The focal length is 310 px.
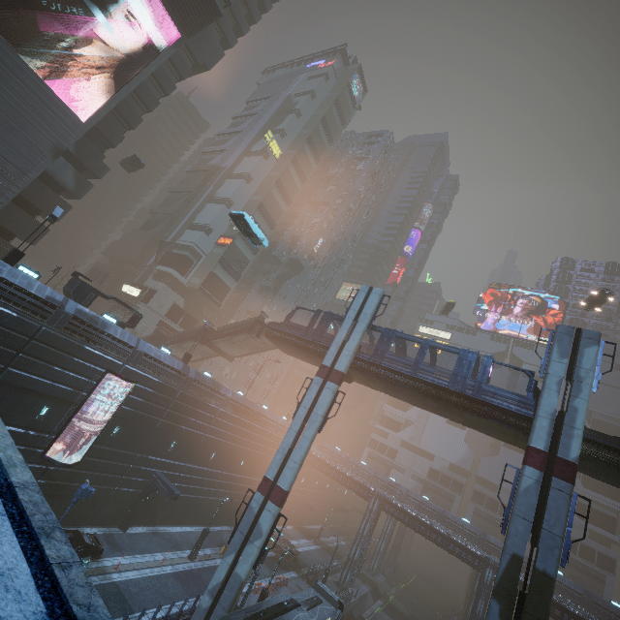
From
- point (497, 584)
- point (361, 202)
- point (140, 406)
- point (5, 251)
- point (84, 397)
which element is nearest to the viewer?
point (497, 584)

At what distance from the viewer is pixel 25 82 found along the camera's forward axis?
78.4 ft

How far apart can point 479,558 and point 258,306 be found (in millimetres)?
52231

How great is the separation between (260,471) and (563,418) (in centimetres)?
3555

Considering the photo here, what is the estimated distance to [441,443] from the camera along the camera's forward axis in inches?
3036

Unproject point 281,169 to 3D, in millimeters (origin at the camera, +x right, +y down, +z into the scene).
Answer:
(-5096, -25136, 55281)

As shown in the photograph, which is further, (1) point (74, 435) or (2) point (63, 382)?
(1) point (74, 435)

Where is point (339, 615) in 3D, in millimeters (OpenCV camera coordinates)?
(2243, 23200, 23531)

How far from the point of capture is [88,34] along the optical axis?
4094 centimetres

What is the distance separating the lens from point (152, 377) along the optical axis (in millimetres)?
25844

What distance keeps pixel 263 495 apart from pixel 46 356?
1678 centimetres

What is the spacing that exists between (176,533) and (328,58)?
281ft

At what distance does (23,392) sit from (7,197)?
1620cm

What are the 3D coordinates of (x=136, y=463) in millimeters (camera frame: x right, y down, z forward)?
(-14768, 13041, 26328)

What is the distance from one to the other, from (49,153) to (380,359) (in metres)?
32.2

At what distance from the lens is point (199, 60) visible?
36.8 meters

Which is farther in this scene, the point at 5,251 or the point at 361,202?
the point at 361,202

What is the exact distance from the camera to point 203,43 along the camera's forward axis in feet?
121

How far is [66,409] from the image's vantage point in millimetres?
21391

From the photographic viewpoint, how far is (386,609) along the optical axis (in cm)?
4303

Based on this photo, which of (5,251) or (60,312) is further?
(5,251)

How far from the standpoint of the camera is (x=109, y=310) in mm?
47281

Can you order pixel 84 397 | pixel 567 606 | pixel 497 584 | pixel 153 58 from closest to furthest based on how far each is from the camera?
pixel 497 584
pixel 84 397
pixel 567 606
pixel 153 58
